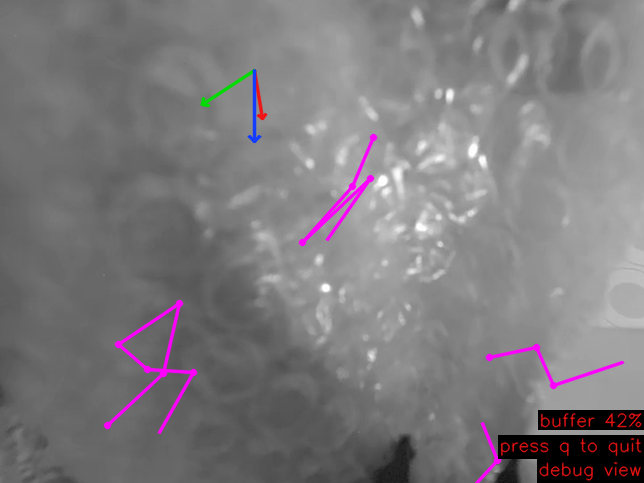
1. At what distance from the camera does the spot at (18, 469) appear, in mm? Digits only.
101
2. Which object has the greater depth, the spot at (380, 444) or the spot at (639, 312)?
spot at (639, 312)
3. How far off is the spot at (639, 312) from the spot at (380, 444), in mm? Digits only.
664
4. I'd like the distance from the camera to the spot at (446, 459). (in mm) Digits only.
86
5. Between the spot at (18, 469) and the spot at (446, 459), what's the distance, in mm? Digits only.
82
